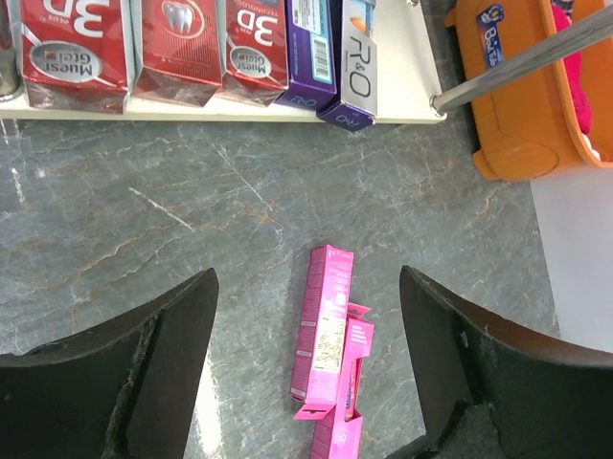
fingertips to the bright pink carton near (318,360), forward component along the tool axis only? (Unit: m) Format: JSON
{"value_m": 0.057}
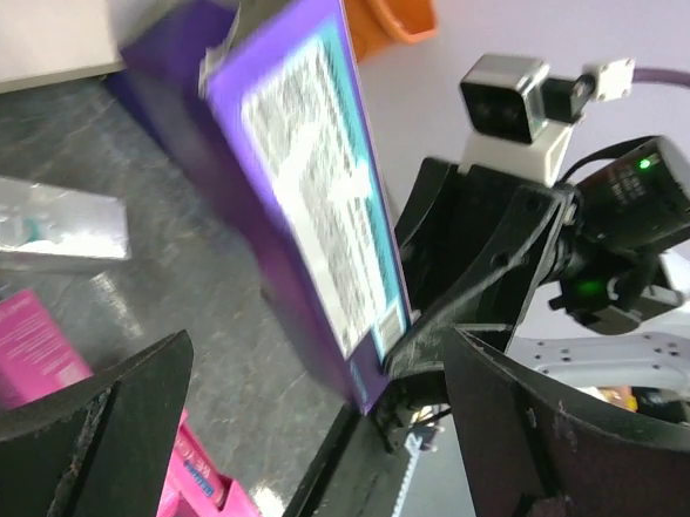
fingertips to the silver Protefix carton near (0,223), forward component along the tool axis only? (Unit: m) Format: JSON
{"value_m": 0.102}
